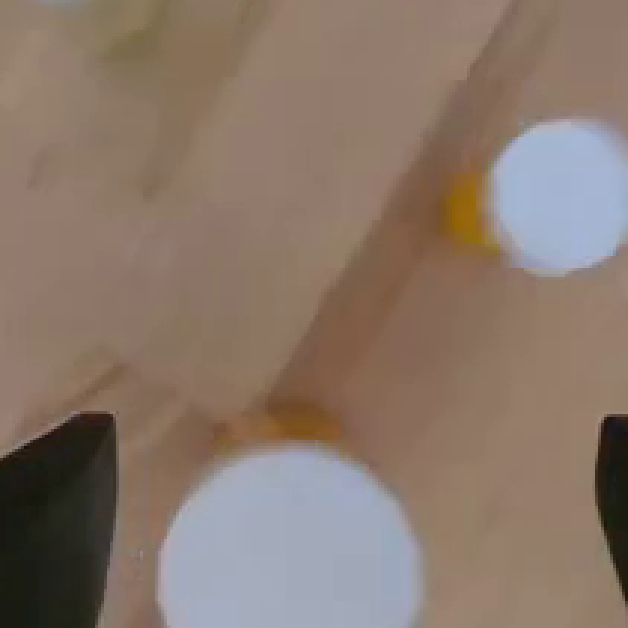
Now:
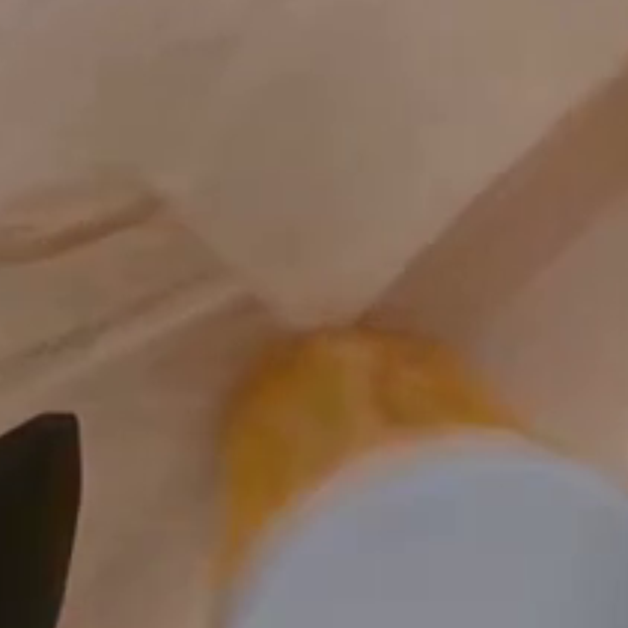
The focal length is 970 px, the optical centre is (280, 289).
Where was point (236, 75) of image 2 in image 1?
[152, 276]
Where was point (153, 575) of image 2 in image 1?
hidden
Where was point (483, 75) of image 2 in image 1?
[299, 237]
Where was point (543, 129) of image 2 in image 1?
[345, 258]
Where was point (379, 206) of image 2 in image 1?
[258, 330]
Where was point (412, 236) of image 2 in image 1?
[283, 343]
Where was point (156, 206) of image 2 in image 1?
[125, 364]
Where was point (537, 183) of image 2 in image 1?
[351, 291]
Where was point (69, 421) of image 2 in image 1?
on the gripper
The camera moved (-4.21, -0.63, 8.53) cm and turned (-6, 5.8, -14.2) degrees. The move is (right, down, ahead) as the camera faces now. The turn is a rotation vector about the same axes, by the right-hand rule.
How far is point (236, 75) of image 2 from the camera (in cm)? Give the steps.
Same point in image 1: (152, 276)
Lens distortion: small
With the camera's turn undone = (152, 276) rotated by (6, -5.8, 14.2) degrees = (70, 129)
Shift in x = 70 - 236 = -166 px
Pixels from centre = 70 - 280 = -210 px
Depth = (focal length * move right - pixels from centre * move ahead) / shift = (970 * (-4.21) - (-210) * 8.53) / (-166) = (-4083.7 - (-1791.3)) / (-166) = -2292.4 / (-166) = 13.8 cm
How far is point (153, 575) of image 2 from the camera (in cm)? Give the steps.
Same point in image 1: hidden, so can't triangulate
Estimated depth: about 14.7 cm
